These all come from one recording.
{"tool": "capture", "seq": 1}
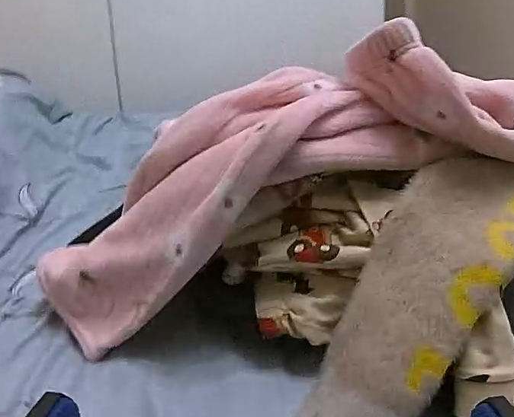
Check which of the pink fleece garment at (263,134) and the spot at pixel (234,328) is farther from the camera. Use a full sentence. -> Of the pink fleece garment at (263,134) and the spot at pixel (234,328), the one farther from the camera is the spot at pixel (234,328).
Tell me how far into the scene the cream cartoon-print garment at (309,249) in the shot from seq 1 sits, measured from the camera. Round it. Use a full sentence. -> The distance from the camera to the cream cartoon-print garment at (309,249) in the shot from seq 1 is 37 centimeters.
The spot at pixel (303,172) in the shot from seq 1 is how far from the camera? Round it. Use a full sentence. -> The spot at pixel (303,172) in the shot from seq 1 appears at a camera distance of 35 centimeters.
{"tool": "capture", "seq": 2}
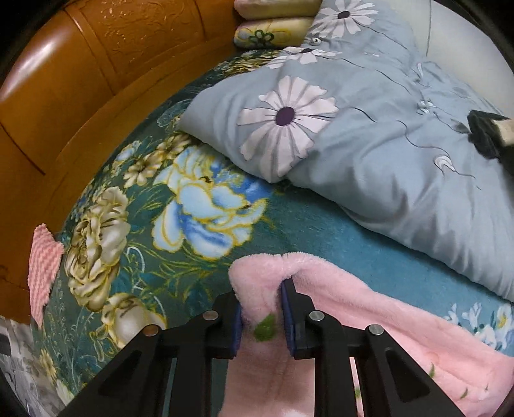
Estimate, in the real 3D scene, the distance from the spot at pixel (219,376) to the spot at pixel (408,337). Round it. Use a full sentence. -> The distance separating the spot at pixel (219,376) and the spot at pixel (408,337) is roughly 17 centimeters.
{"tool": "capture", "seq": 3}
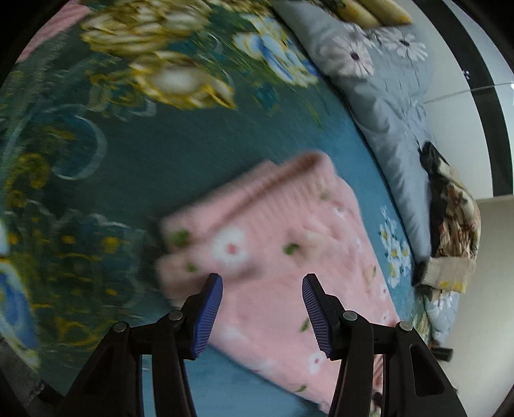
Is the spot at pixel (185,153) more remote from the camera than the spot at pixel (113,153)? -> Yes.
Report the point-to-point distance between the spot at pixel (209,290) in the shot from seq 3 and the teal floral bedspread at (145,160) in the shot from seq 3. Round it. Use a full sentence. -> Measured point to point, the spot at pixel (209,290) in the shot from seq 3 and the teal floral bedspread at (145,160) in the shot from seq 3 are 12 centimeters apart.
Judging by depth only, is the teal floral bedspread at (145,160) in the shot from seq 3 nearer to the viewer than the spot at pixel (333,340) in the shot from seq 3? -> No.
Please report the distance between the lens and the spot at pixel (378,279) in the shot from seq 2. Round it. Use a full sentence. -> The range from the camera to the spot at pixel (378,279) in the shot from seq 2 is 17 centimeters.
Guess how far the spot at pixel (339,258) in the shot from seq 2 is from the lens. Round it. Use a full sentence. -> The depth of the spot at pixel (339,258) in the shot from seq 2 is 19 centimeters.
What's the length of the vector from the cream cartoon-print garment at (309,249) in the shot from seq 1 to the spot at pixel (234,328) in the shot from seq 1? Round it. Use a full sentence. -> A string stretched from the cream cartoon-print garment at (309,249) in the shot from seq 1 to the spot at pixel (234,328) in the shot from seq 1 would measure 12 centimeters.
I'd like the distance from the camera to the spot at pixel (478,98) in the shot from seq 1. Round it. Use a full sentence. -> The estimated depth of the spot at pixel (478,98) in the shot from seq 1 from the camera is 31 centimeters.
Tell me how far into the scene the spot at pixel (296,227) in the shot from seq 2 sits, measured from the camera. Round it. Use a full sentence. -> The spot at pixel (296,227) in the shot from seq 2 is at a depth of 21 centimeters.
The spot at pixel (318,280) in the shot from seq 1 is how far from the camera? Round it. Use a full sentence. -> Seen from the camera, the spot at pixel (318,280) in the shot from seq 1 lies at a depth of 38 centimeters.
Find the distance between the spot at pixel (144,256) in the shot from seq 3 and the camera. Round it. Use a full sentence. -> The spot at pixel (144,256) in the shot from seq 3 has a depth from the camera of 13 centimeters.
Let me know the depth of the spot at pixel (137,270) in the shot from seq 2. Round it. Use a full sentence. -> The spot at pixel (137,270) in the shot from seq 2 is at a depth of 21 centimeters.
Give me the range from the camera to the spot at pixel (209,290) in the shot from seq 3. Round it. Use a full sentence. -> Relative to the camera, the spot at pixel (209,290) in the shot from seq 3 sits at a depth of 10 centimeters.
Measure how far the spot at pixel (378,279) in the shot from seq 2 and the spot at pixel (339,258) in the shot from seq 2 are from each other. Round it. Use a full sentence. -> distance from the spot at pixel (378,279) in the shot from seq 2 to the spot at pixel (339,258) in the shot from seq 2 is roughly 5 centimeters
